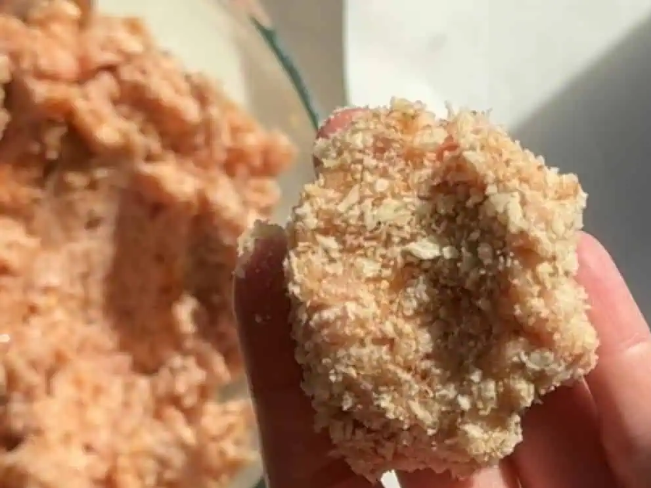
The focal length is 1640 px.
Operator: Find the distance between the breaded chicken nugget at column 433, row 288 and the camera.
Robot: The camera is 279 mm from the breaded chicken nugget at column 433, row 288.
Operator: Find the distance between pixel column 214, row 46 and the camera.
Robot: The camera is 371 mm from pixel column 214, row 46.
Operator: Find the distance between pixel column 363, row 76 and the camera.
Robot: The camera is 375 mm from pixel column 363, row 76.
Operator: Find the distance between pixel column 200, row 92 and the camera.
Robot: The camera is 334 mm from pixel column 200, row 92.
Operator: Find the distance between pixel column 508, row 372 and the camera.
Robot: The camera is 281 mm from pixel column 508, row 372.
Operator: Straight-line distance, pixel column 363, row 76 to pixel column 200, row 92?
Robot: It's about 54 mm.
